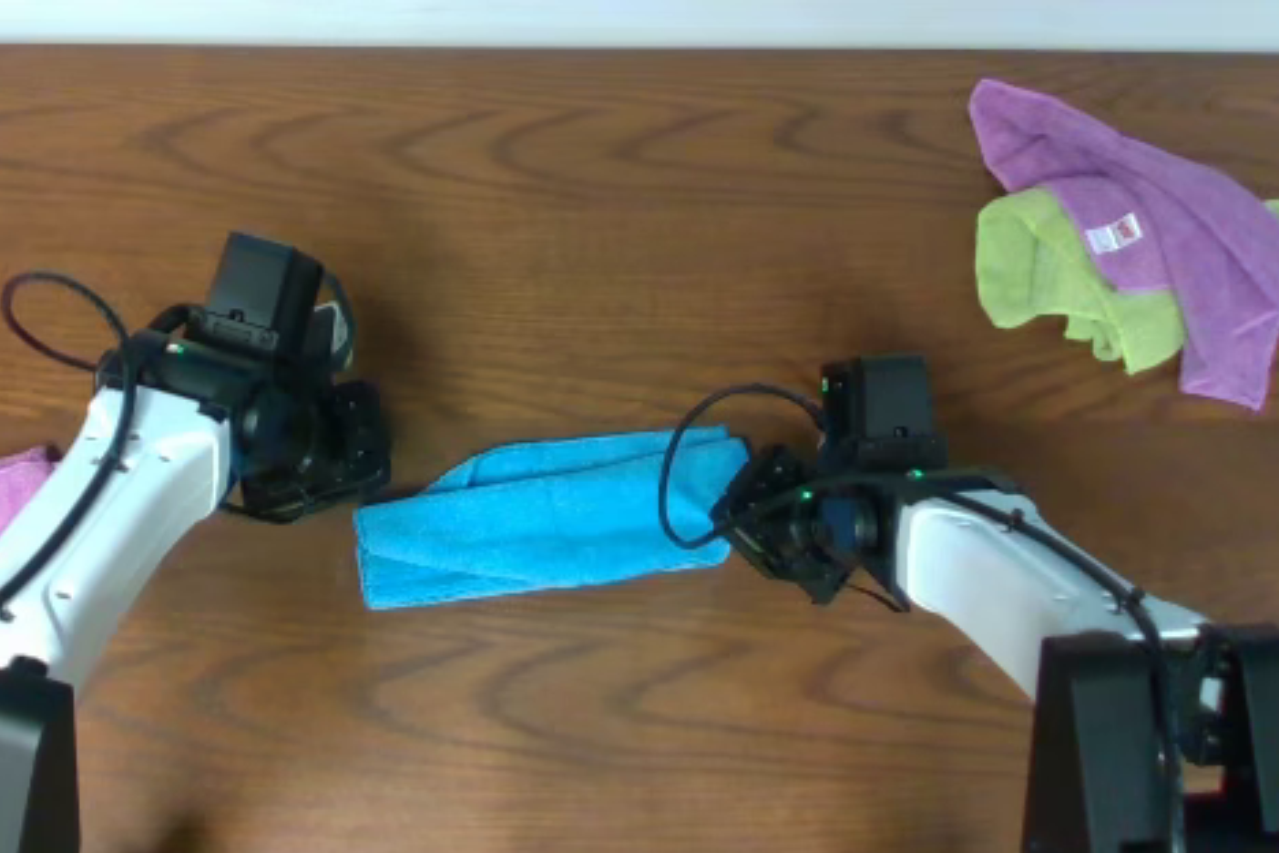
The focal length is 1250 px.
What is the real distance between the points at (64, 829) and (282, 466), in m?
0.287
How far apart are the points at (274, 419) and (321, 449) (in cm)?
10.0
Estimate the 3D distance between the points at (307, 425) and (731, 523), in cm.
29.5
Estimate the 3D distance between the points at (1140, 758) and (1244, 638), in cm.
6.7
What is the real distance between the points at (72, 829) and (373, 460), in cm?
32.4
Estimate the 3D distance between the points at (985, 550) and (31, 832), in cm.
43.0
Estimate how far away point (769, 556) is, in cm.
83.6
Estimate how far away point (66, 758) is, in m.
0.456
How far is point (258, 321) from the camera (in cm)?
66.4
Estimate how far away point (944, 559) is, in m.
0.615
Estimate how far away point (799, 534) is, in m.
0.799
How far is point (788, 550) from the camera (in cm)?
81.9
